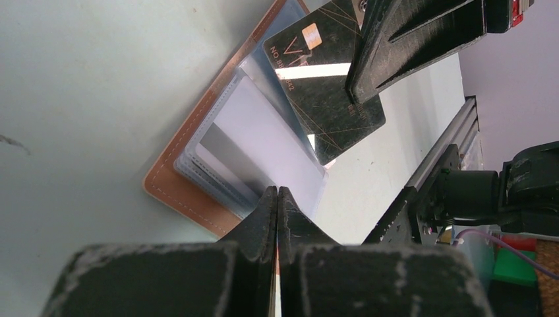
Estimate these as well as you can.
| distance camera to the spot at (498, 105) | 0.560 m. |
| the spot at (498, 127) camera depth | 0.577 m. |
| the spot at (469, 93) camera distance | 0.582 m. |
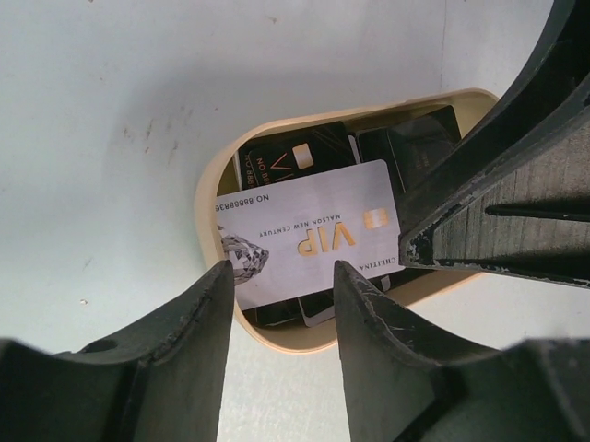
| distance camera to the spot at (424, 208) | 0.170 m. |
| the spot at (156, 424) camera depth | 0.061 m. |
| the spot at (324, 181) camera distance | 0.191 m. |
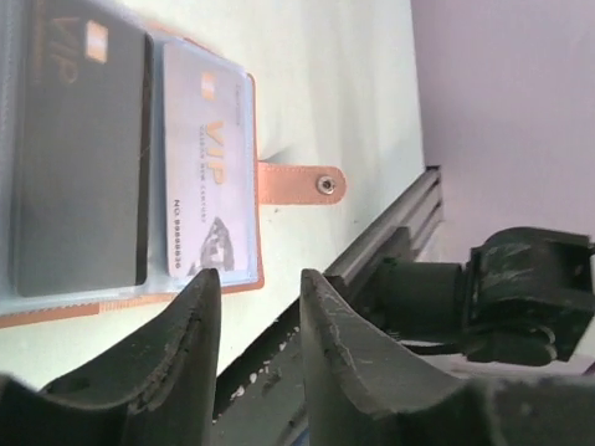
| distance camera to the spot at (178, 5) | 0.213 m. |
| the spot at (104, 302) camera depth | 0.163 m. |
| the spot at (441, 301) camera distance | 0.396 m. |
